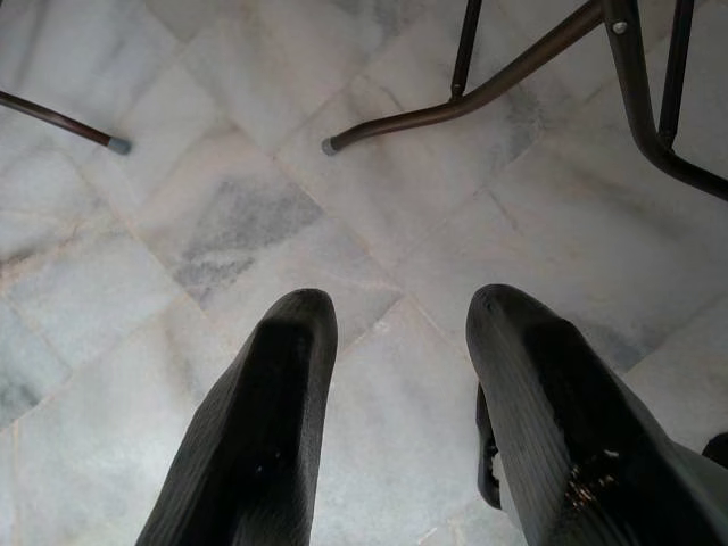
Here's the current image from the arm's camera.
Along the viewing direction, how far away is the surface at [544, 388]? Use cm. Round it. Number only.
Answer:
6
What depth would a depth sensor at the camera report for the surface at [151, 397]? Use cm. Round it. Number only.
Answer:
73
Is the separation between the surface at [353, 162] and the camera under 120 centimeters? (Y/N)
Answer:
Y
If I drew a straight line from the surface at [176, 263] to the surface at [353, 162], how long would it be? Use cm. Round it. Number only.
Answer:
33
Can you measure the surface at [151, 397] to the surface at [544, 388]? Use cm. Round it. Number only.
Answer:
78
